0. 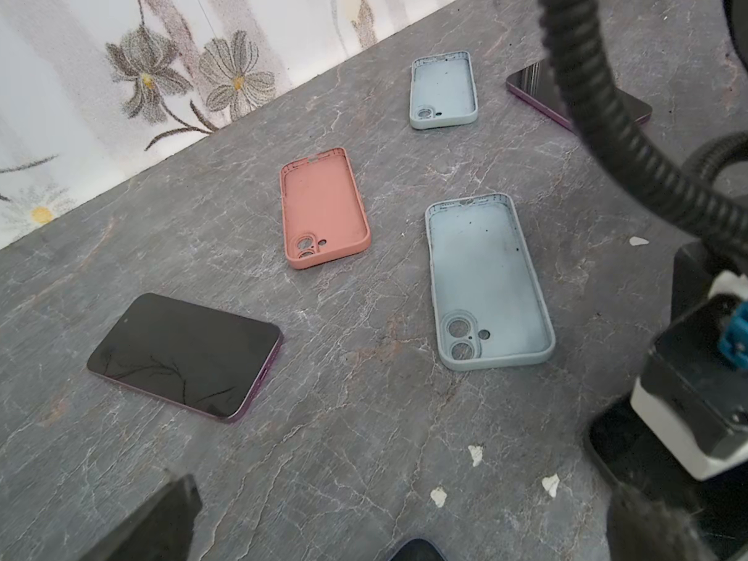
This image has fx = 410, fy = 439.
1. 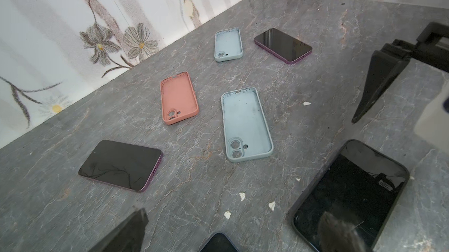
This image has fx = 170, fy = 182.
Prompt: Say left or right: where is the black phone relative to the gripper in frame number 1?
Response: right

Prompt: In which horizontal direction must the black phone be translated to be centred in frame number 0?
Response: right

